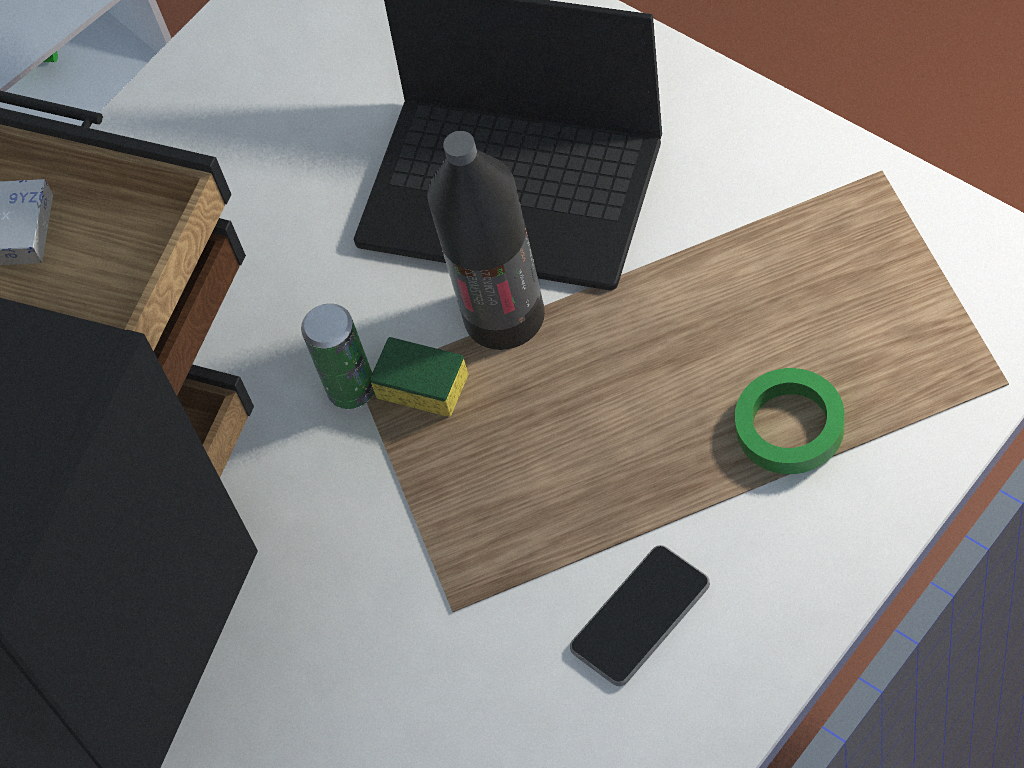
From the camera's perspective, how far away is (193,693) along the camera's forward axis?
230.8 cm

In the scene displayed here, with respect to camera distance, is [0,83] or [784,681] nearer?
[784,681]

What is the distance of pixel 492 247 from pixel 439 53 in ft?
1.137

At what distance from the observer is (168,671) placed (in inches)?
88.02

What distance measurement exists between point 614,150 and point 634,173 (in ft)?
0.127

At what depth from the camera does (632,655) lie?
88.81 inches

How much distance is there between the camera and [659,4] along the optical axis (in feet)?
11.674

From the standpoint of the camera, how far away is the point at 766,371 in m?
2.401

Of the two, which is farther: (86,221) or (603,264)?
(603,264)

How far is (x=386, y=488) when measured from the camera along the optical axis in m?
2.396

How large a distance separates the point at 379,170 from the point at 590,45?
28.7cm

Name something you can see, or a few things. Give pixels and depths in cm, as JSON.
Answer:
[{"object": "bottle", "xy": [485, 245], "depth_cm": 228.9}, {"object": "phone", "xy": [639, 615], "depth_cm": 227.6}]

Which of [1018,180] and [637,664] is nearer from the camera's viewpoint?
[637,664]

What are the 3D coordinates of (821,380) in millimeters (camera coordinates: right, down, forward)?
(315, -4, 2359)

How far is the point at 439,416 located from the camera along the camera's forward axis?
2.428 m

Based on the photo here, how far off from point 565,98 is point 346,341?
409 mm

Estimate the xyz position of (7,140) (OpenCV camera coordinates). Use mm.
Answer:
(-479, -231, 2199)

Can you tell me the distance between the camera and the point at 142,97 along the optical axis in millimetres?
2703
